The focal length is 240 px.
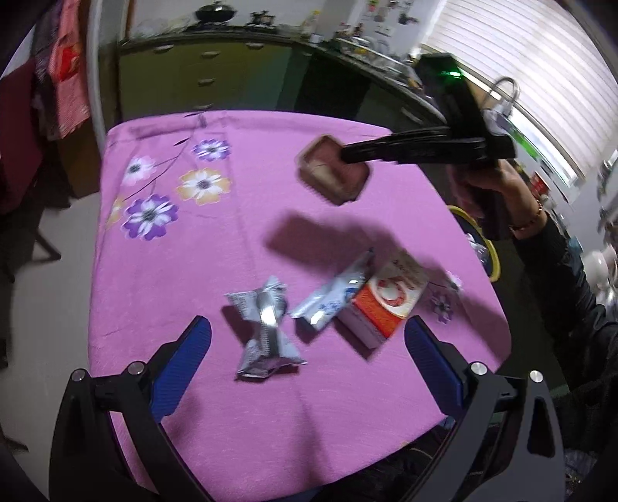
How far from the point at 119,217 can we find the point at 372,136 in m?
0.519

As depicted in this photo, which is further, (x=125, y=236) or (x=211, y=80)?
(x=211, y=80)

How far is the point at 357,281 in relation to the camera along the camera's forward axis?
235mm

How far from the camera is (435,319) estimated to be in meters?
0.271

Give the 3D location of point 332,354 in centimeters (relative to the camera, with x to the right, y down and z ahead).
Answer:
(2.5, 9.7, 21.3)

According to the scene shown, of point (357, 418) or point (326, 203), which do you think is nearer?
point (357, 418)

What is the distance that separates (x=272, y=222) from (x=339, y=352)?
0.543ft

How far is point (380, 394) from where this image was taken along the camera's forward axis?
19.9cm

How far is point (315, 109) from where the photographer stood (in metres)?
1.371

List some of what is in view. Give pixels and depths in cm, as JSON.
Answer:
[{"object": "small carton", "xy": [382, 305], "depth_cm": 21.5}, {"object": "crumpled wrapper", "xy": [267, 328], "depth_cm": 17.0}, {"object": "tray", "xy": [328, 174], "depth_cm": 22.8}, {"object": "sachet", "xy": [332, 297], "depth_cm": 21.9}]

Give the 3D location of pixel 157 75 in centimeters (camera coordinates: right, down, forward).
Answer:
(-99.0, -118.0, 100.4)

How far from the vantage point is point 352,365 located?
211 millimetres

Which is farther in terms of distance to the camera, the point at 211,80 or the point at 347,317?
the point at 211,80

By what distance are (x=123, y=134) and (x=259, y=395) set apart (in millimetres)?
445

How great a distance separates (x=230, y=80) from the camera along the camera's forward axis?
4.377 feet

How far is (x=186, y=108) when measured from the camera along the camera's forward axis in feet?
4.436

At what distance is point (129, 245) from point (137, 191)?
0.089 metres

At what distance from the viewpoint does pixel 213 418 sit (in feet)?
0.493
